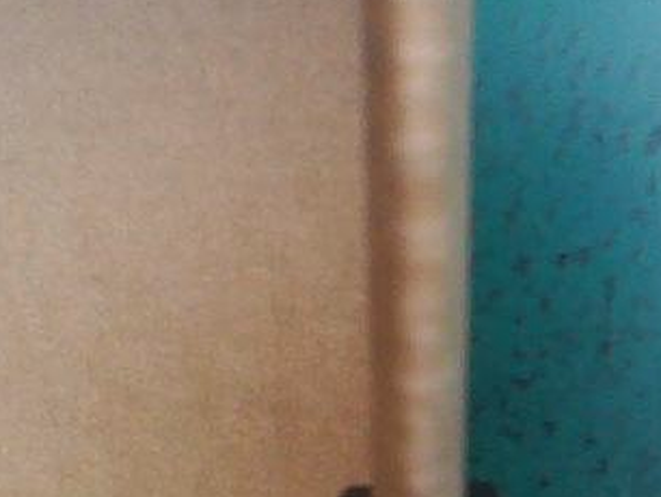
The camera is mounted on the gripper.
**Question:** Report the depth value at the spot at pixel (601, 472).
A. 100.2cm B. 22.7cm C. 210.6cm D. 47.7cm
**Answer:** B

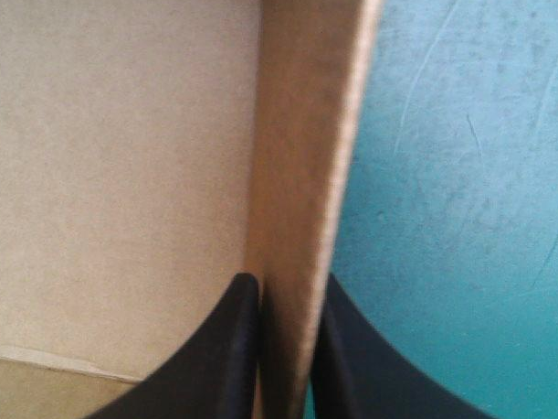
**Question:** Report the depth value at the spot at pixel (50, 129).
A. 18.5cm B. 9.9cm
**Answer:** A

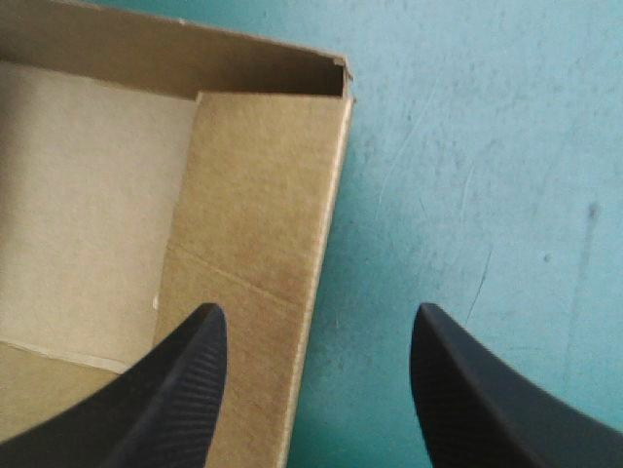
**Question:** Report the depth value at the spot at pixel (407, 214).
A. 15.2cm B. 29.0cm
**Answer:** B

